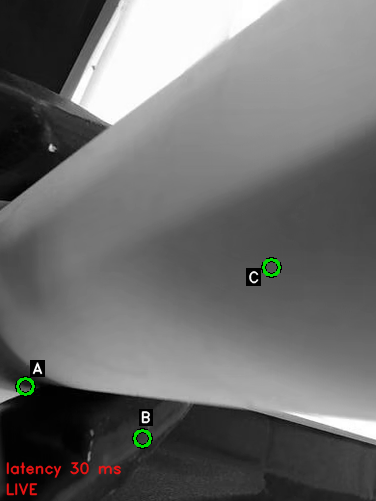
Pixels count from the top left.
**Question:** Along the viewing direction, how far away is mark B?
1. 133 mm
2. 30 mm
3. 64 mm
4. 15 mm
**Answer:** 3

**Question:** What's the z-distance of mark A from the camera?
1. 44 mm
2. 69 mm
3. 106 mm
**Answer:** 2

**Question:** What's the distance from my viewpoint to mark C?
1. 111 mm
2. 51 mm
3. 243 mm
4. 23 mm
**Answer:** 2

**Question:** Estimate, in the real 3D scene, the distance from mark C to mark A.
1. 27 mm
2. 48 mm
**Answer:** 2

